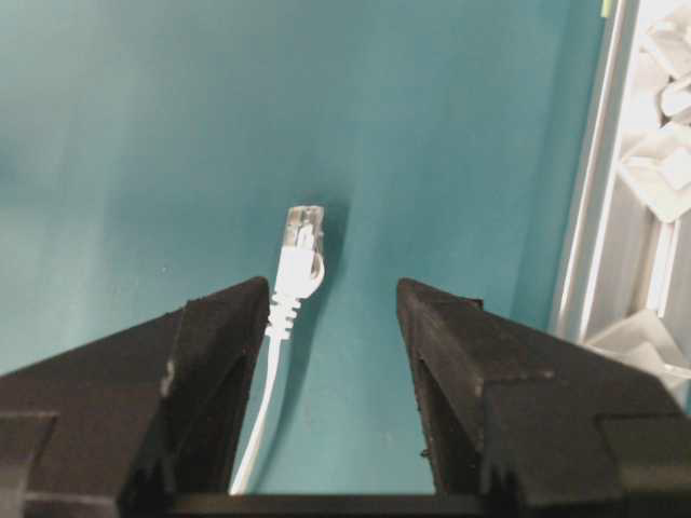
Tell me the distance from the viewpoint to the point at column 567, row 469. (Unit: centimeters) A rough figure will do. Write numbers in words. seven centimetres
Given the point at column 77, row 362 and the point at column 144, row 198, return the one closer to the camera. the point at column 77, row 362
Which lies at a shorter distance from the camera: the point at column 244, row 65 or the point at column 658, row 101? the point at column 658, row 101
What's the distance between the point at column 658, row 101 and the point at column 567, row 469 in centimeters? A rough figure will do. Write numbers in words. fourteen centimetres
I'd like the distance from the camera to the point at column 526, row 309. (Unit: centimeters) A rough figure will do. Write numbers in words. twenty-one centimetres
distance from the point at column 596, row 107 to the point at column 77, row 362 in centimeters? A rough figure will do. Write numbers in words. sixteen centimetres
